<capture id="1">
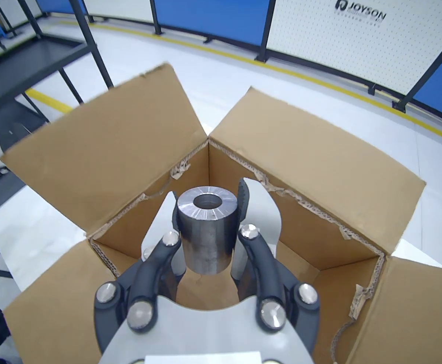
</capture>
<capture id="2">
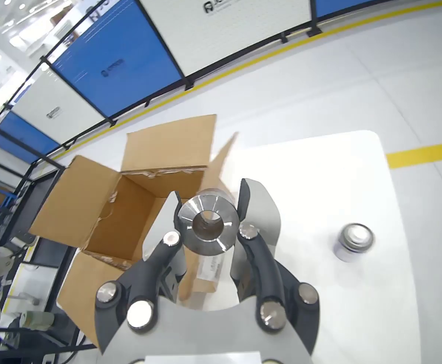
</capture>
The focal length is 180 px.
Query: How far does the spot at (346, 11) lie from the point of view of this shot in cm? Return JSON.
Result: {"estimate_cm": 161}
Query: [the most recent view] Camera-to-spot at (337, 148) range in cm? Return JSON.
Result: {"estimate_cm": 43}
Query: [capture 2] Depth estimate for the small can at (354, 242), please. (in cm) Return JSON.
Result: {"estimate_cm": 25}
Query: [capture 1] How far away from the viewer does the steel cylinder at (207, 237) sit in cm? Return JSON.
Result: {"estimate_cm": 10}
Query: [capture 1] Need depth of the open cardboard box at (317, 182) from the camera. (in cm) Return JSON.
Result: {"estimate_cm": 26}
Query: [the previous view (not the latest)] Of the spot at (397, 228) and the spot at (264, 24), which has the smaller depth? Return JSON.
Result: {"estimate": "spot at (397, 228)"}
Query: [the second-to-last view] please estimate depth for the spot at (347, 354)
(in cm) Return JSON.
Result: {"estimate_cm": 16}
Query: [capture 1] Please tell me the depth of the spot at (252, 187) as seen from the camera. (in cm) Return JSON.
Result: {"estimate_cm": 11}
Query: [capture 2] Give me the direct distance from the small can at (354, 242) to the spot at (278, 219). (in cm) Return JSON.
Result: {"estimate_cm": 23}
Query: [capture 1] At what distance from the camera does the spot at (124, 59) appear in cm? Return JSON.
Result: {"estimate_cm": 183}
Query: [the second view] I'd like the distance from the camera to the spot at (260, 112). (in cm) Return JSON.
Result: {"estimate_cm": 154}
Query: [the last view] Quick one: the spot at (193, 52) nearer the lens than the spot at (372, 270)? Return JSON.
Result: {"estimate": false}
